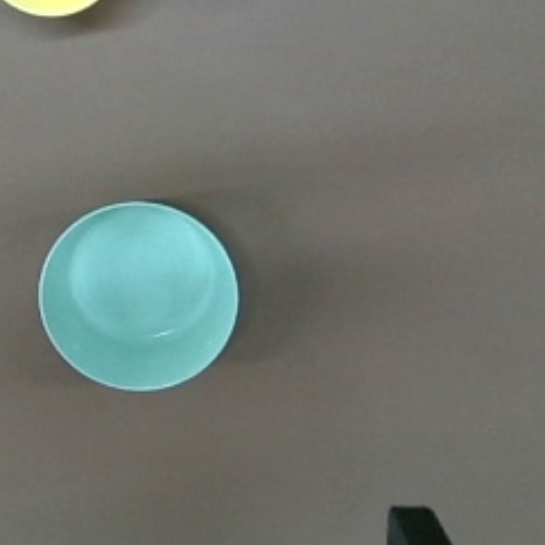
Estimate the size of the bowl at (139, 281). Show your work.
Real span ≈ 12.4 cm
Edges: (39, 296), (238, 296)
Apparent span = 238 - 39 = 199 px
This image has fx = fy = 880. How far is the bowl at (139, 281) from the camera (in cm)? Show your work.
Distance = focal length × real span / apparent span = 880 × 12.4 / 199 = 54.8 cm
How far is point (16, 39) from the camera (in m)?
0.534
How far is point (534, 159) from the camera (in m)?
0.553
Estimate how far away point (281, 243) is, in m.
0.569
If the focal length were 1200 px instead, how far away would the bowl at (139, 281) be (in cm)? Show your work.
Distance = focal length × real span / apparent span = 1200 × 12.4 / 199 = 74.8 cm
